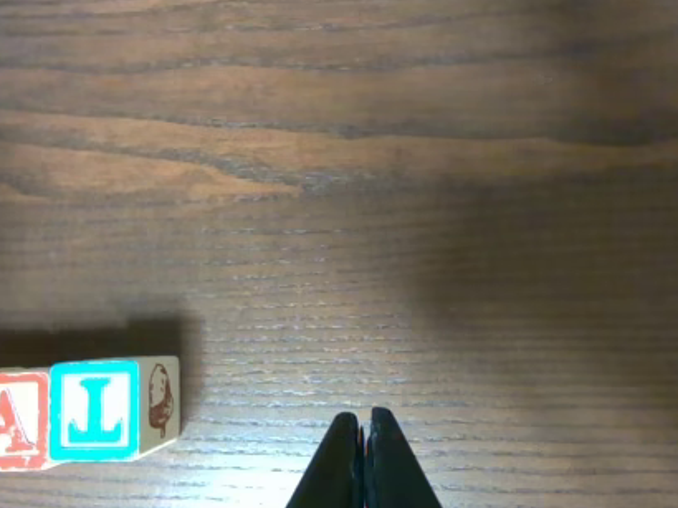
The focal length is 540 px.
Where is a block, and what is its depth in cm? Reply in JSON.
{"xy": [114, 407], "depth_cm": 16.3}
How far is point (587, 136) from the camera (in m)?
0.19
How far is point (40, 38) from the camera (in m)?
0.22
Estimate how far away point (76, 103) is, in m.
0.21
